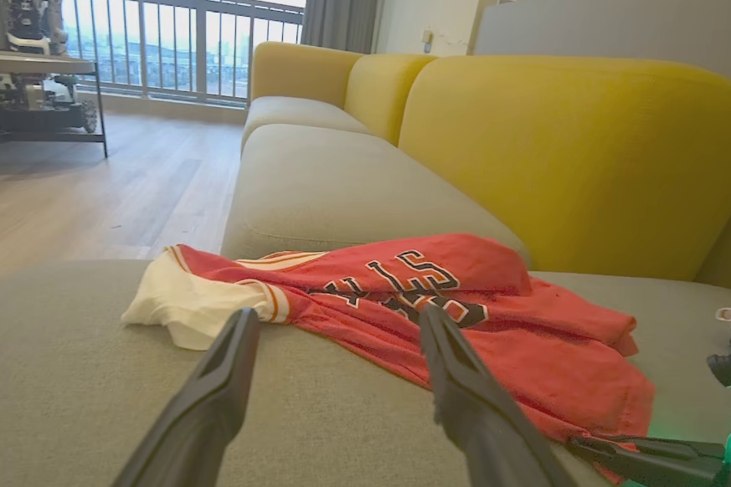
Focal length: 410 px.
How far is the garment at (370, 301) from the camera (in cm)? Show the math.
Actual span: about 41.2 cm
Edge pixels: (165, 250), (636, 368)
Span in pixels = sqrt((636 - 165)^2 + (368 - 250)^2) = 486 px
Depth = focal length * actual span / span in pixels = 410 * 41.2 / 486 = 34.8 cm
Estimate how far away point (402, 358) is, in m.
0.32
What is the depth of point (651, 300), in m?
0.51
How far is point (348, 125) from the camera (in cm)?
185.4
